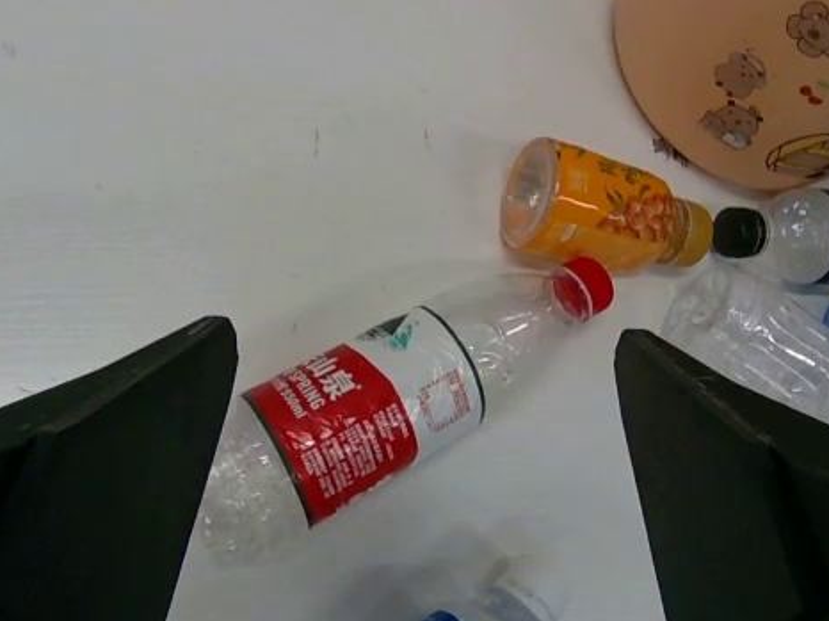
Operator: Would panning the wrist camera slightly left bring the small bottle seen at (575,200) nearer the image centre?
a) yes
b) no
Robot: b
Operator: Suppose a sheet of paper hides the photo's left half. Would most of the small bottle seen at (575,200) be hidden?
a) no
b) yes
Robot: a
